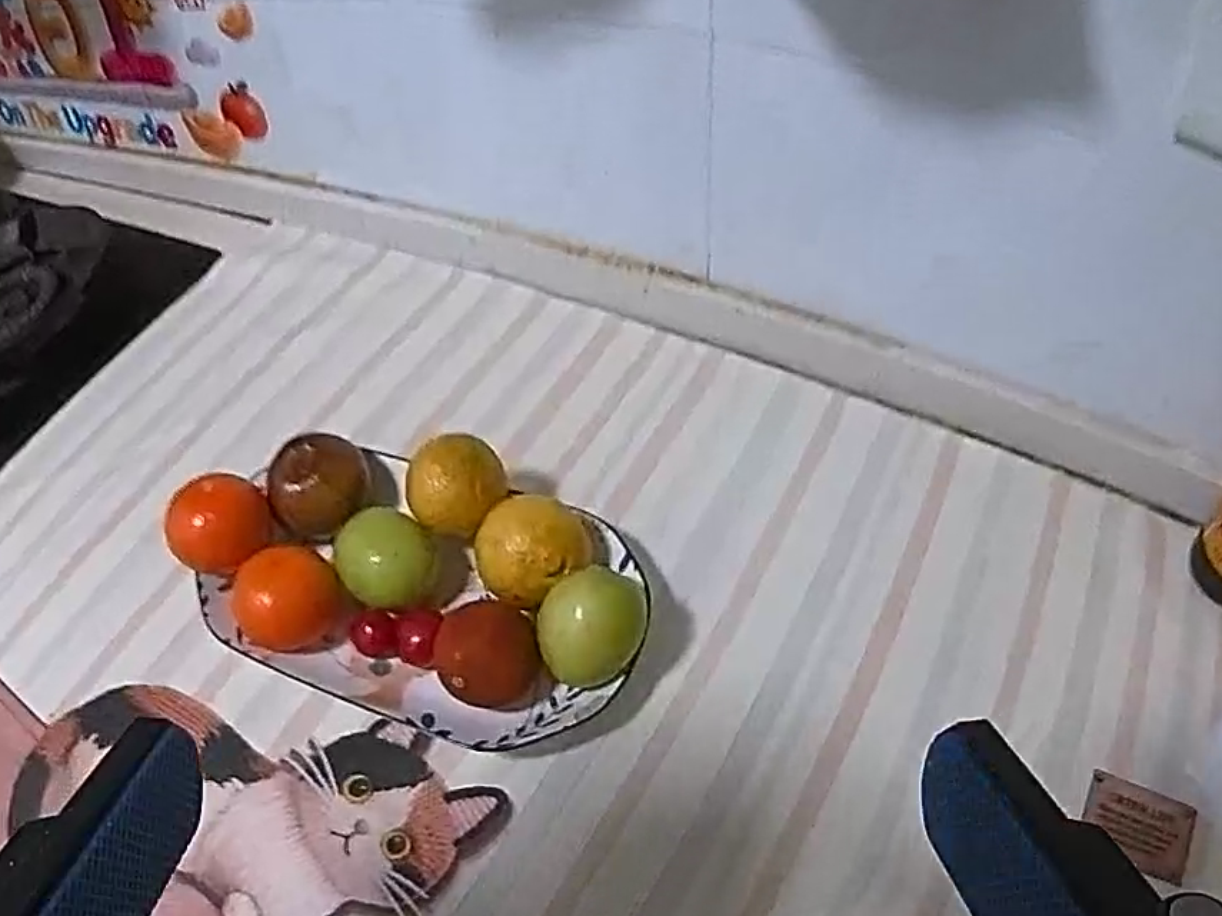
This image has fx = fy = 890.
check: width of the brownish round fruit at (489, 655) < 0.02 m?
No.
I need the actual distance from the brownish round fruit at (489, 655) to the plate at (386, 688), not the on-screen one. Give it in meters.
0.076 m.
